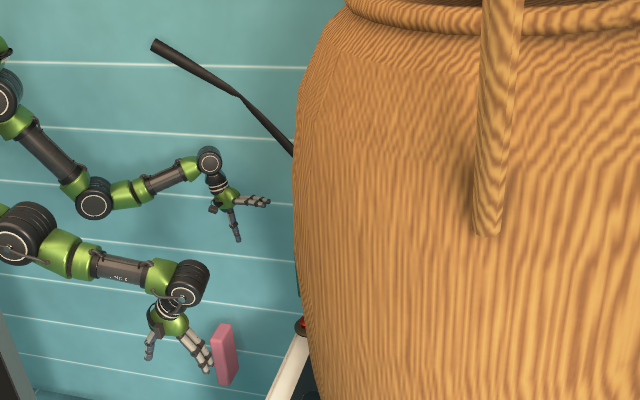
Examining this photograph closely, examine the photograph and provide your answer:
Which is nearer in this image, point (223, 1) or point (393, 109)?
point (393, 109)

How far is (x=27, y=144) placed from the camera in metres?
1.611

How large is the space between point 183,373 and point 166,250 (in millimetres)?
605

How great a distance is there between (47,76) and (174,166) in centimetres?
55.2

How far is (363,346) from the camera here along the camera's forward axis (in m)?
0.931

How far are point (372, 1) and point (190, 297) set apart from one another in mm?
687

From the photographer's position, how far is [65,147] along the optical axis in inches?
80.87

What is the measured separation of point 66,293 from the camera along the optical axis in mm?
2421

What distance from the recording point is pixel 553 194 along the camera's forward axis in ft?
2.363

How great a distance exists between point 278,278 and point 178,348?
61.1cm

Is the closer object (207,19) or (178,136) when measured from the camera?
(207,19)

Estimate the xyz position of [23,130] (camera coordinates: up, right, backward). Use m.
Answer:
(0.179, -0.764, -1.573)

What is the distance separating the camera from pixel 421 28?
2.529ft

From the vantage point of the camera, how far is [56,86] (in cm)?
194.1

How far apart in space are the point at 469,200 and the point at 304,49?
3.355ft

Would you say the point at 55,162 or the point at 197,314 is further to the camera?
the point at 197,314

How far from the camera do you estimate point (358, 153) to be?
0.811m

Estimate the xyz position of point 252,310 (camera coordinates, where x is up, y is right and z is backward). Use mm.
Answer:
(-396, -242, -2186)

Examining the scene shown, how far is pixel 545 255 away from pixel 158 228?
1605mm

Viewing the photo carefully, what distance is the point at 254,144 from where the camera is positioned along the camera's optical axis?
1.845 metres

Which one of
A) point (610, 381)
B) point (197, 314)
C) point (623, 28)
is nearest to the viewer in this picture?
point (623, 28)

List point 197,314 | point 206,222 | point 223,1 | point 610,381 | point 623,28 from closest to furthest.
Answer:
point 623,28
point 610,381
point 223,1
point 206,222
point 197,314

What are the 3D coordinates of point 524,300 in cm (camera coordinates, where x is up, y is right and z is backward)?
(-12.8, 26.0, -77.6)
